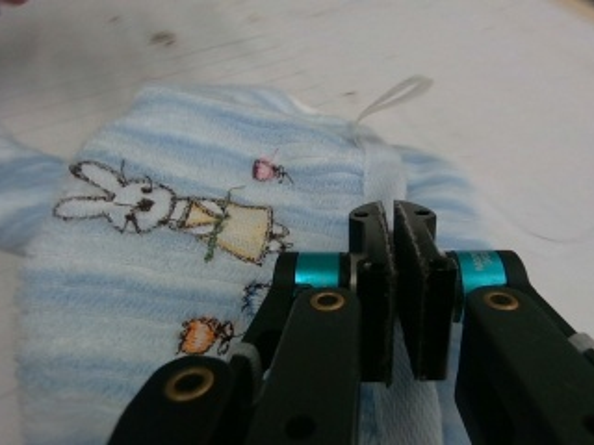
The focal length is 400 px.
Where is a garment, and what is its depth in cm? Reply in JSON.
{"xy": [223, 178], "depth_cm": 19.5}
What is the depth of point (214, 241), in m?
0.177
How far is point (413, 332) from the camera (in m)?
0.086
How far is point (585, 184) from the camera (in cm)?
22.7
